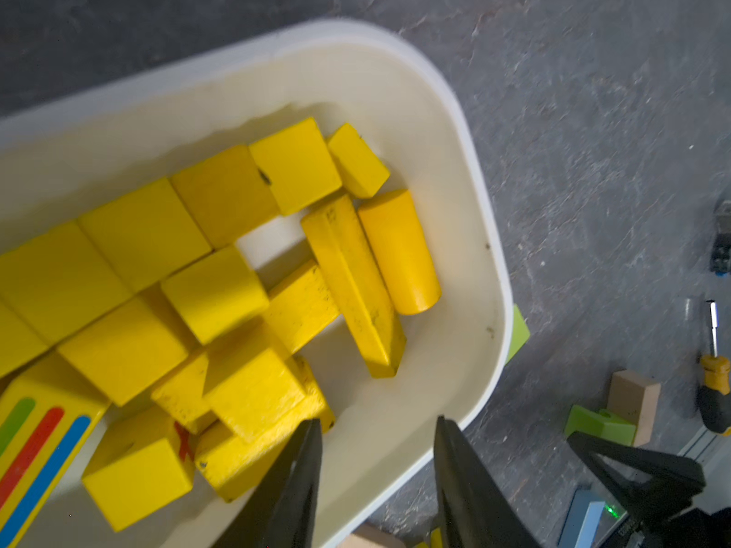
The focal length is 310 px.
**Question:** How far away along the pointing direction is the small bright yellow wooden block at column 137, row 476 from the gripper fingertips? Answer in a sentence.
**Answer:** Ignoring sideways offset, the small bright yellow wooden block at column 137, row 476 is ahead of the fingertips along the gripper's axis by 11 mm.

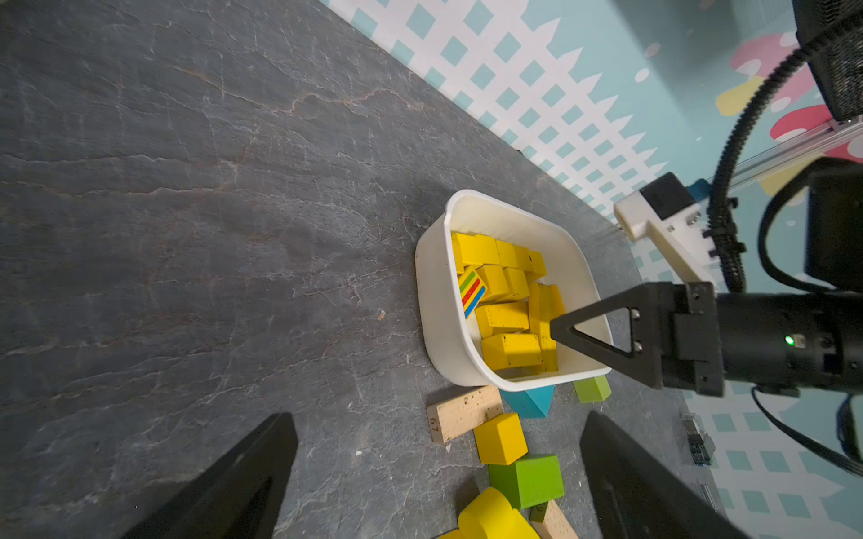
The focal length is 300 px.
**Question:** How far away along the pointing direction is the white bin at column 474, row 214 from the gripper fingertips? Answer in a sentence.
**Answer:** Ignoring sideways offset, the white bin at column 474, row 214 is ahead of the fingertips along the gripper's axis by 228 mm.

